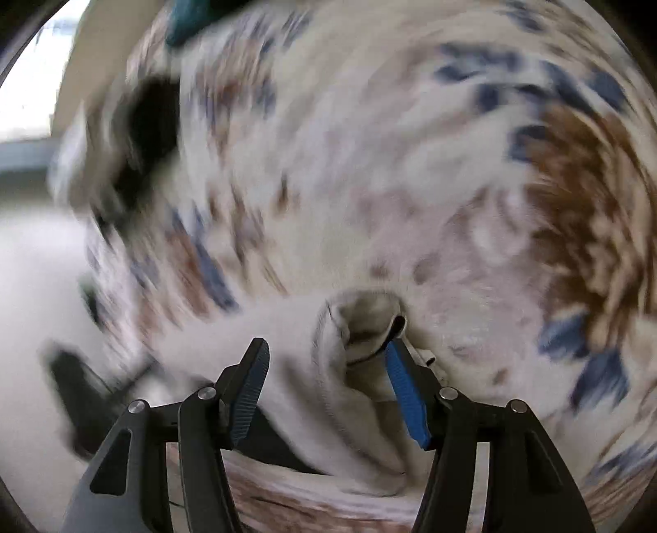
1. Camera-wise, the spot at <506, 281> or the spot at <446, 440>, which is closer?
the spot at <446, 440>
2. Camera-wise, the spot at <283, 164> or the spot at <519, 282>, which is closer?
the spot at <519, 282>
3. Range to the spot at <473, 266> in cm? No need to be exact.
about 14cm
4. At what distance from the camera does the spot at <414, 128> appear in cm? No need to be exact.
about 14cm
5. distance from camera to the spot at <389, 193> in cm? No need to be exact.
about 16cm
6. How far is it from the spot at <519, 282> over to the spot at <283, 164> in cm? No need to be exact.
about 20cm
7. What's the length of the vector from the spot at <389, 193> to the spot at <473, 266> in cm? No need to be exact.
about 7cm
